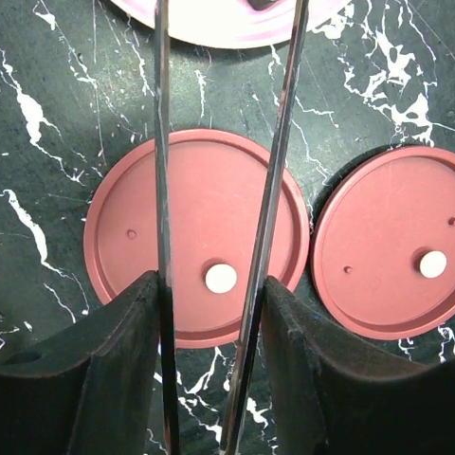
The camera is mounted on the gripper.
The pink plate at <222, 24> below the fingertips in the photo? No.
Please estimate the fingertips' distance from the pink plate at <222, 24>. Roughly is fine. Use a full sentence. The Euclidean distance from the gripper fingertips to the pink plate at <222, 24> is 6 inches.
